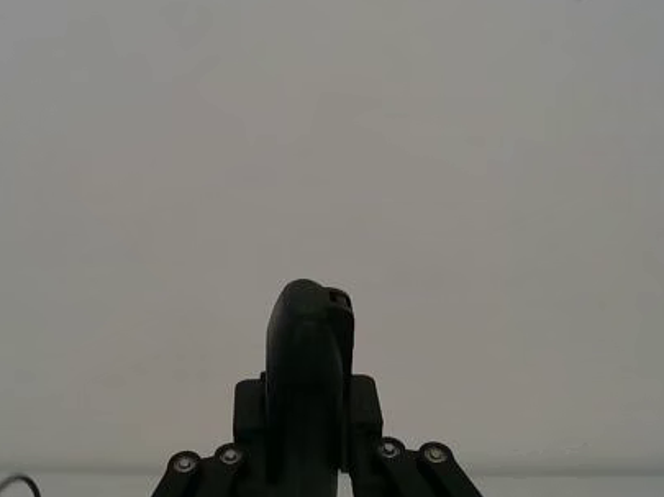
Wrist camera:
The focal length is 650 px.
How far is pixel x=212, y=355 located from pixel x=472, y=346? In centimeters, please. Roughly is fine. 21
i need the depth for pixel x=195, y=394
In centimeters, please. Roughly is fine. 54
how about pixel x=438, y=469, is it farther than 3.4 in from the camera yes
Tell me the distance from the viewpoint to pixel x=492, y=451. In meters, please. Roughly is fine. 0.50
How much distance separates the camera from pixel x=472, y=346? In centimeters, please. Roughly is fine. 50
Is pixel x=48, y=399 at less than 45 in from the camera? yes
